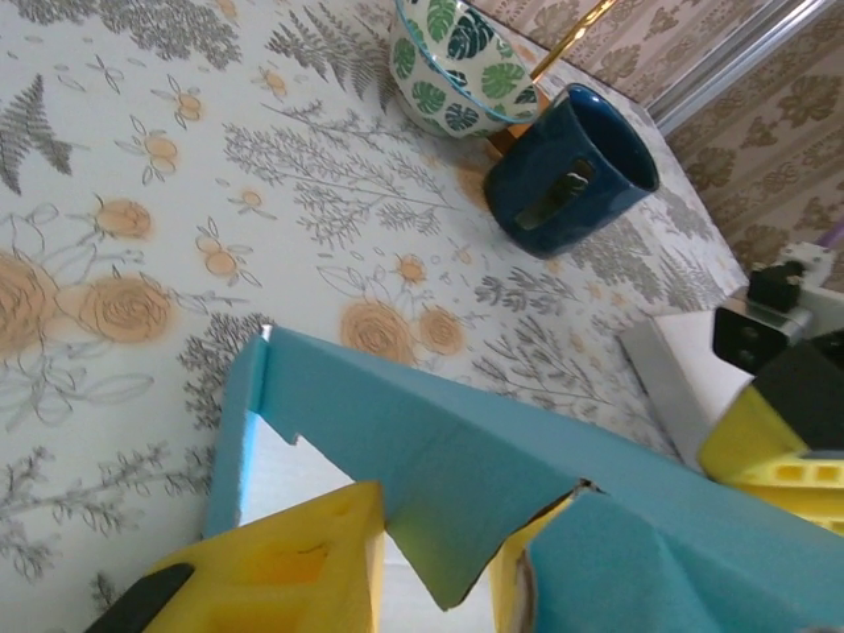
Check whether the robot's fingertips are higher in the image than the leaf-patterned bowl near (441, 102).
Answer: no
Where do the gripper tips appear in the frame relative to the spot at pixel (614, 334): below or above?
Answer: below
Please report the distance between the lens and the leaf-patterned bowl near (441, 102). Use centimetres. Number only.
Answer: 31.7
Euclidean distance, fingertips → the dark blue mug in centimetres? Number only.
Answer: 25.0
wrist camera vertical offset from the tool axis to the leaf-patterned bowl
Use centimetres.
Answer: up by 5.3
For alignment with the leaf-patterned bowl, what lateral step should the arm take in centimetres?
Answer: right by 0.6
